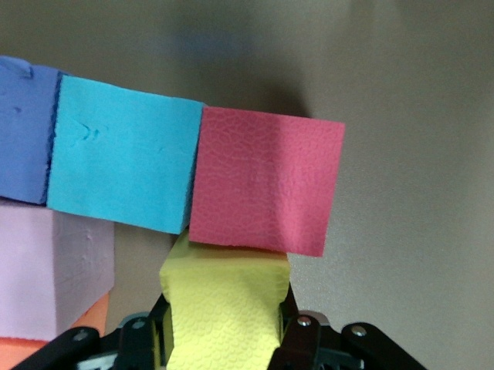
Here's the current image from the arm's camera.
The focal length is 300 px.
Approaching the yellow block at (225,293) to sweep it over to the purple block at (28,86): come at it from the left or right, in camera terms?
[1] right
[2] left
[1]
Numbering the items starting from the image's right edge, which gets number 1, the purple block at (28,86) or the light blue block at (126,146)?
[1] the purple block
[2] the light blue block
[2]
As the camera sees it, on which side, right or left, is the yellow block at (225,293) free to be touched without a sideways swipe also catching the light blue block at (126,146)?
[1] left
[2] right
[2]
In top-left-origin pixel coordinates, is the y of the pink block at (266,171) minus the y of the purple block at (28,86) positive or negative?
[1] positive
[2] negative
[1]
